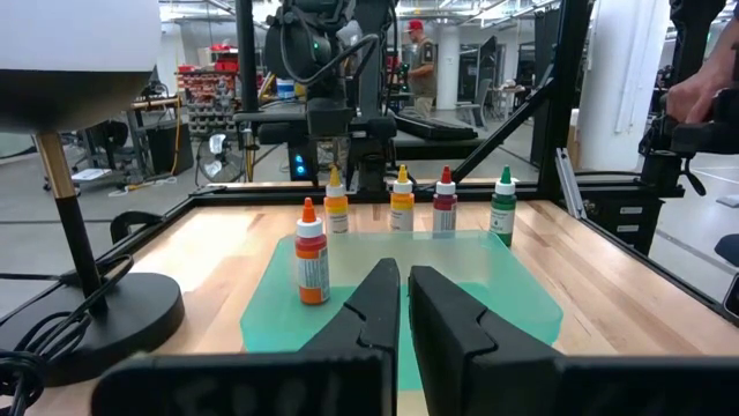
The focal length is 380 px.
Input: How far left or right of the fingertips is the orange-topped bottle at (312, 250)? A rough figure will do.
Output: The lateral shift required before the jaws line up with the orange-topped bottle at (312, 250) is 8 cm to the left.
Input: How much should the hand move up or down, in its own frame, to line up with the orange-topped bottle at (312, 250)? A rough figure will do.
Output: For the arm to point straight at the orange-topped bottle at (312, 250), its up/down shift in the end effector's frame is 13 cm down.
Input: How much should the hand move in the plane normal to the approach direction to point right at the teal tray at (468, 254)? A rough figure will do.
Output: The in-plane displacement from the gripper axis to the teal tray at (468, 254) amounts to 12 cm to the right and 17 cm down.
